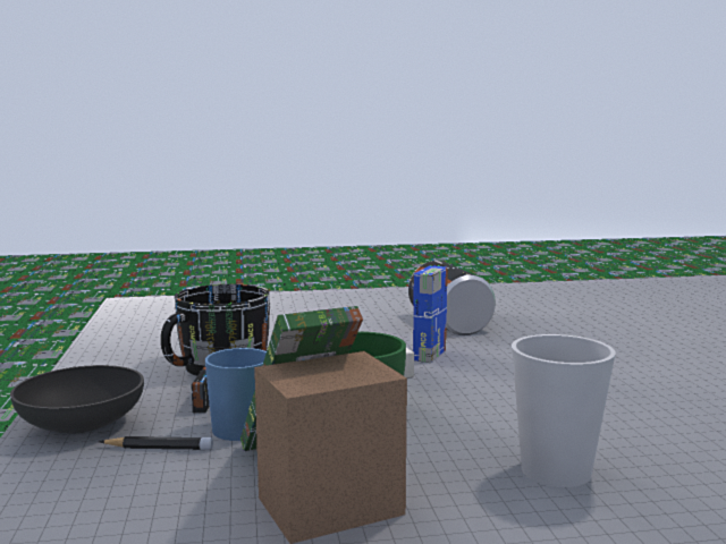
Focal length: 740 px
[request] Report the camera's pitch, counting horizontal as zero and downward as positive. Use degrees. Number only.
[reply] 11
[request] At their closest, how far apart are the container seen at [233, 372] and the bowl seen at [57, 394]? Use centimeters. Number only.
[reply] 5.9
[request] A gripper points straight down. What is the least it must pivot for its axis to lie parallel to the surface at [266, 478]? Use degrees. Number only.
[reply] 0
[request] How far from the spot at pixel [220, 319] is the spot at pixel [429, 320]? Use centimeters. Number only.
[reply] 21.6
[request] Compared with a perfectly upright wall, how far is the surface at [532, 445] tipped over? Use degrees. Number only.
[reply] 7
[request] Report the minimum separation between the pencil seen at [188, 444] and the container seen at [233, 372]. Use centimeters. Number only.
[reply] 1.5
